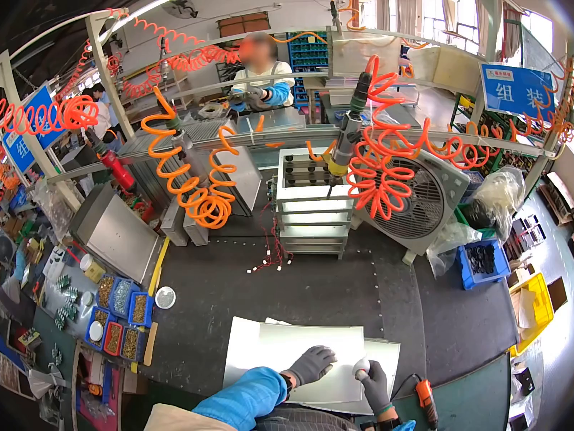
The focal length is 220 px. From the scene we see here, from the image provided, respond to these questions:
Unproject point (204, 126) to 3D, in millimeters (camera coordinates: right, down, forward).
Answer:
(-358, -384, 849)

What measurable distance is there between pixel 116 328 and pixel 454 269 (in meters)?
1.472

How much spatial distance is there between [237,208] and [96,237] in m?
0.665

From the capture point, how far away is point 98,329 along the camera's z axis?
1.948ft

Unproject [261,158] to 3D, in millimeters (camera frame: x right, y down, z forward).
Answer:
(-155, -341, 1282)

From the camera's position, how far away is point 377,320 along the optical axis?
0.671 metres

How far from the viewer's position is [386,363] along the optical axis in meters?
0.519

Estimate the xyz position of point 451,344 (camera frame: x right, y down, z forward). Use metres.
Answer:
(0.617, 0.484, 0.544)

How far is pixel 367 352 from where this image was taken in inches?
21.83

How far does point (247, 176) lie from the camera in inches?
40.56

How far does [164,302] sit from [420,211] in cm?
104.7

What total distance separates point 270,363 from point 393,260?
61.2 centimetres

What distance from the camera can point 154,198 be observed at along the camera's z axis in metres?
1.012

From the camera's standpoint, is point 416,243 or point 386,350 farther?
point 416,243

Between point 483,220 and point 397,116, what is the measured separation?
123.6cm

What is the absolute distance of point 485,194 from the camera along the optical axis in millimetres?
631

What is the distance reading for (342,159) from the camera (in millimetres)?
420

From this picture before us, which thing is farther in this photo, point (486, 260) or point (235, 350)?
point (486, 260)

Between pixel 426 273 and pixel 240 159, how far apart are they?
97.4 cm

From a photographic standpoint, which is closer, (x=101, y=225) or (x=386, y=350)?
(x=386, y=350)

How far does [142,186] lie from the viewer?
38.43 inches
